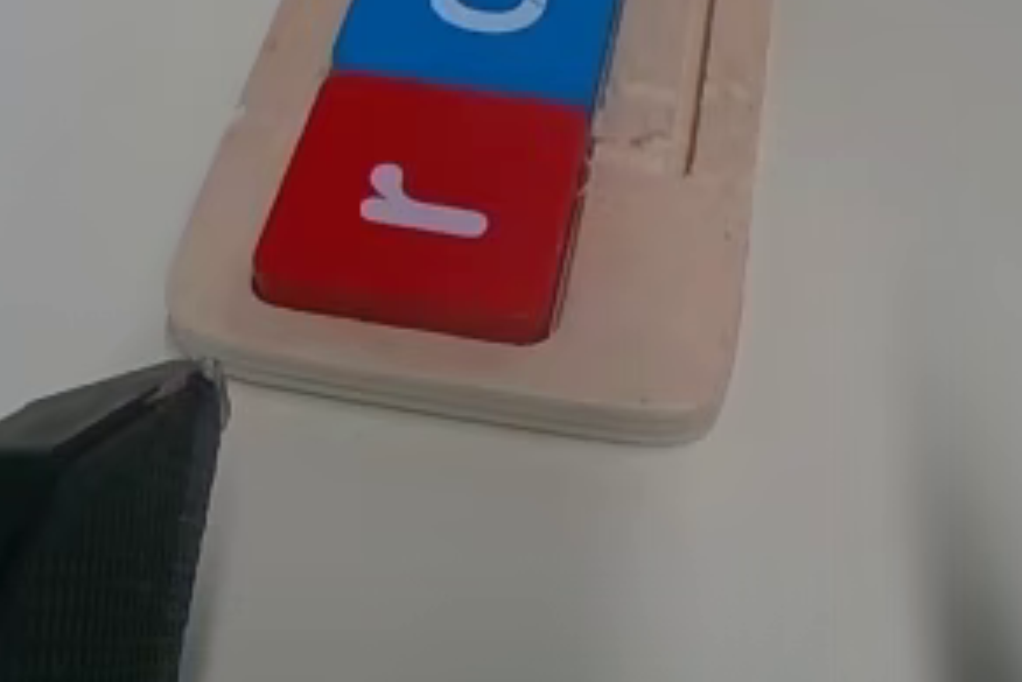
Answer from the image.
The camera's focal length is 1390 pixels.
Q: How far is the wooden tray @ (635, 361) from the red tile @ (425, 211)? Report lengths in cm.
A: 3.0 cm
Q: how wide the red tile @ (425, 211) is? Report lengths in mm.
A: 34 mm
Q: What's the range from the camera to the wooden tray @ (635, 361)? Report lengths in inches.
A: 6.3 in
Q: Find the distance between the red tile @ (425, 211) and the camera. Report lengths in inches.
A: 6.4 in
